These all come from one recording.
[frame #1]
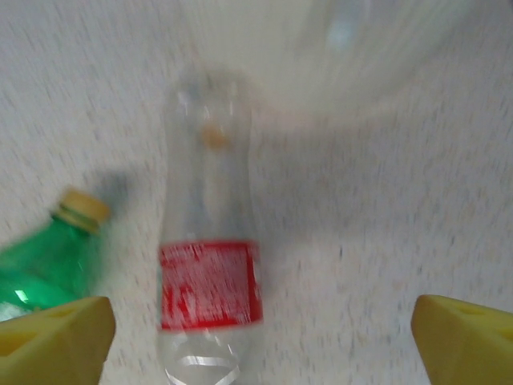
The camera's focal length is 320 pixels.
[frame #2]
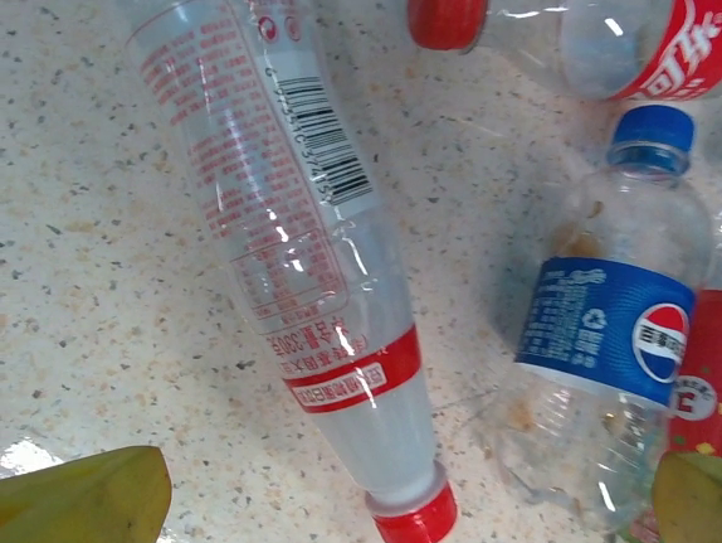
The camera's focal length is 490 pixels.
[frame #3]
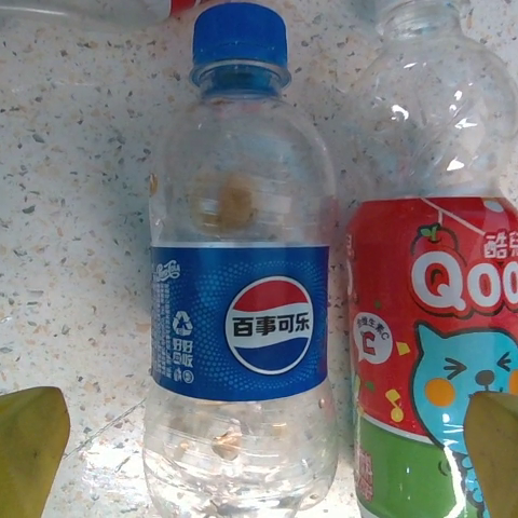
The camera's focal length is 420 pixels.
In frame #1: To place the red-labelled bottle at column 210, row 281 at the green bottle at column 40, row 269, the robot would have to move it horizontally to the left in the image.
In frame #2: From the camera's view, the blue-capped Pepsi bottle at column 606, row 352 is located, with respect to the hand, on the right.
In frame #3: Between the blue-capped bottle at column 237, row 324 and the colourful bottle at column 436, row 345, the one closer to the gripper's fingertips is the blue-capped bottle.
